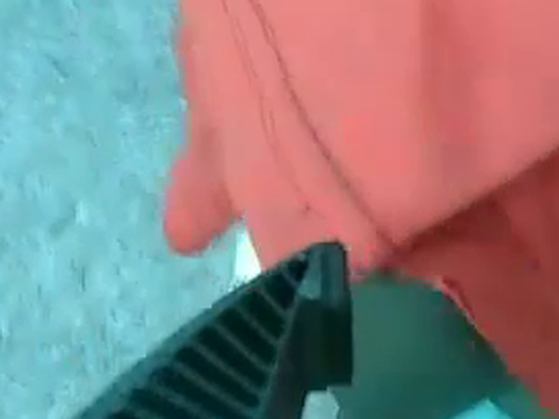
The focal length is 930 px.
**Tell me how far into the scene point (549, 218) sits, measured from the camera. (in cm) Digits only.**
16.1

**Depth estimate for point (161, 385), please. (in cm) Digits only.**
10.3

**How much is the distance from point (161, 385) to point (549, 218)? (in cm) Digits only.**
8.5

